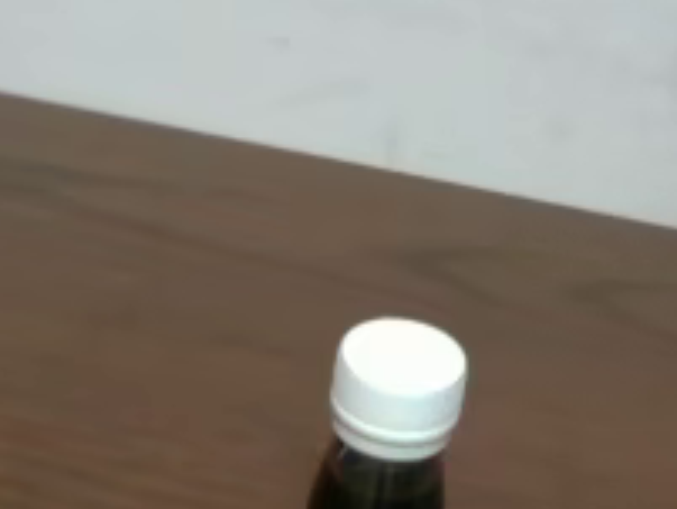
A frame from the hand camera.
Q: How far away from the viewer does point (648, 153) sit in centimetres?
A: Depth: 57.1 cm.
Q: Is point (79, 473) nearer the camera than point (163, 112), or is it the reverse?
A: Point (79, 473) is in front.
Q: Estimate the distance between the camera and point (493, 89). Use centimetres.
A: Point (493, 89) sits about 57.3 cm away.
Q: I need to know which of point (436, 412) and point (250, 389) is farther from the camera.
A: It's point (250, 389).
